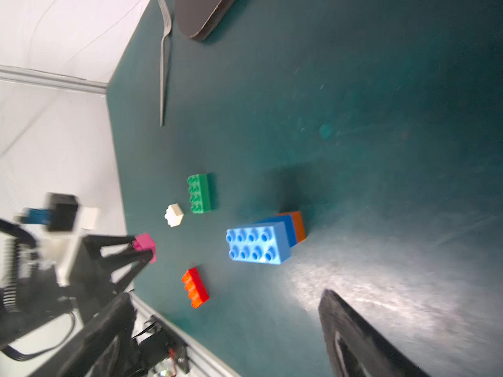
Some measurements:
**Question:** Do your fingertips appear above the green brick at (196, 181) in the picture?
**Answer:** No.

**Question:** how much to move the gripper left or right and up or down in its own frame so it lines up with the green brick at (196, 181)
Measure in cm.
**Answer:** Left by 4.5 cm, then down by 7.2 cm.

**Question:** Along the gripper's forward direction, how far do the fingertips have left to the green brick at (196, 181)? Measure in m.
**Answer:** About 0.272 m.

